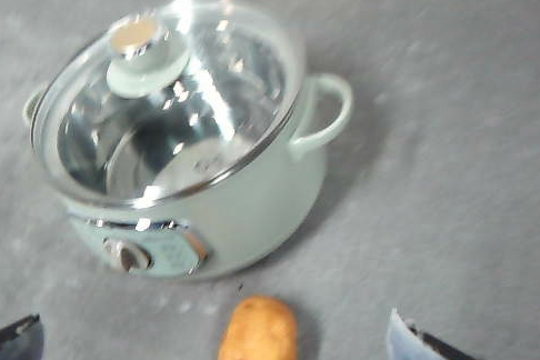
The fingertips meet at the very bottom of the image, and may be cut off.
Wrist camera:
Projected onto the approach axis, the distance from the fingertips to the pot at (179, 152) comes to 42.3 cm.
The orange-brown potato lies roughly 24.6 cm from the fingertips.
Relative to the jaws, the side-to-side position of the lid is 8.2 cm to the left.
The left-right offset of the pot with respect to the end effector is 5.0 cm to the left.
The estimated depth of the lid from the camera is 51.5 cm.
